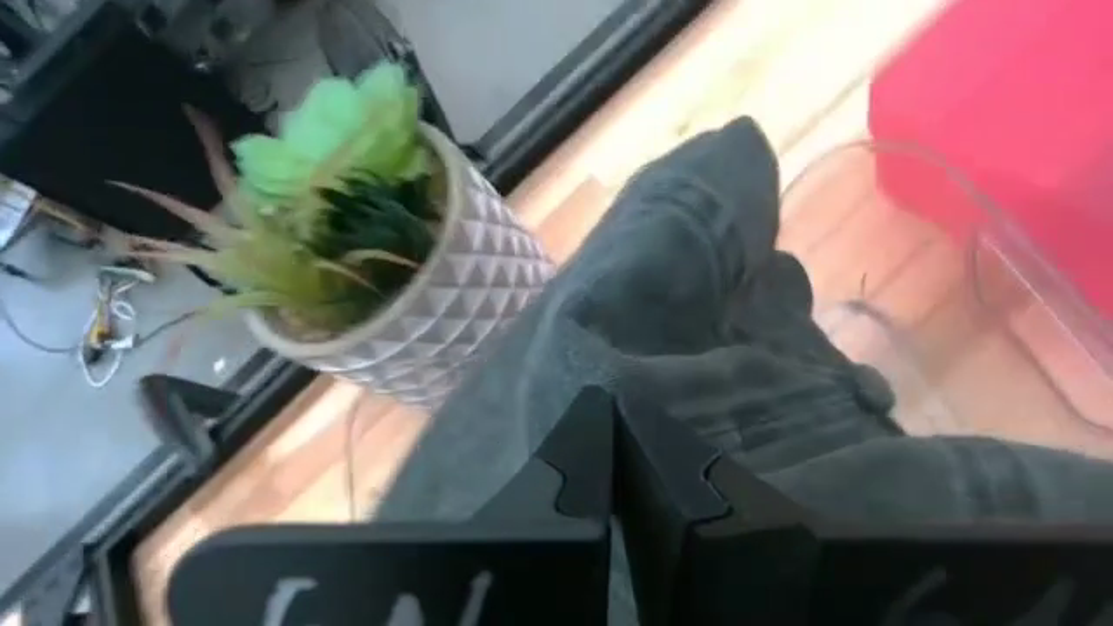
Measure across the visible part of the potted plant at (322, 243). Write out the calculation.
Real size ~ 12.5 cm
Edges: (247, 319), (437, 130)
Size in the image = sqrt((437 - 247)**2 + (319 - 130)**2) = 268 px
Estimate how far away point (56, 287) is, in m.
2.119
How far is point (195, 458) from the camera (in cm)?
38.0
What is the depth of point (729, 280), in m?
0.151
